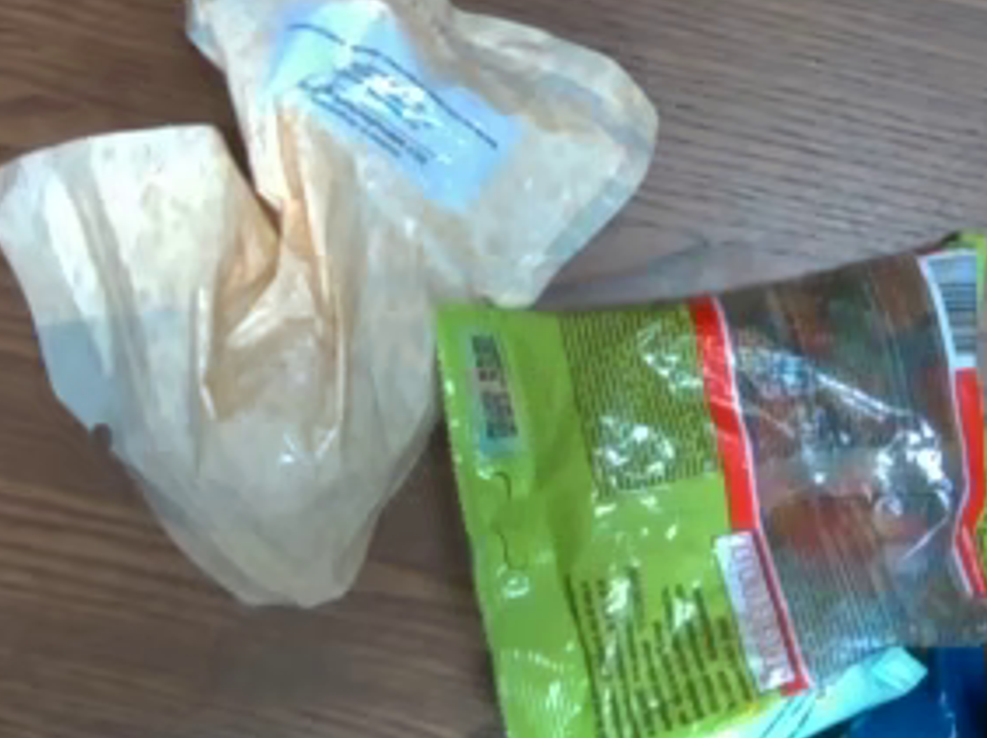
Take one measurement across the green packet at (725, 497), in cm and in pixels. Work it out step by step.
Actual span ~ 15.6 cm
Edge pixels: (474, 553), (983, 440)
Span in pixels = sqrt((983 - 474)**2 + (553 - 440)**2) = 521 px
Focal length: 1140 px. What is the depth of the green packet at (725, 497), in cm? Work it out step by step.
Distance = focal length * actual span / span in pixels = 1140 * 15.6 / 521 = 34.1 cm
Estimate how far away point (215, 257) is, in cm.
29.4
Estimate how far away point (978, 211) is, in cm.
36.8
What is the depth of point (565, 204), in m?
0.335
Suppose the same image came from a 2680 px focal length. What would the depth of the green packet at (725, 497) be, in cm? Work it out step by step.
Distance = focal length * actual span / span in pixels = 2680 * 15.6 / 521 = 80.2 cm
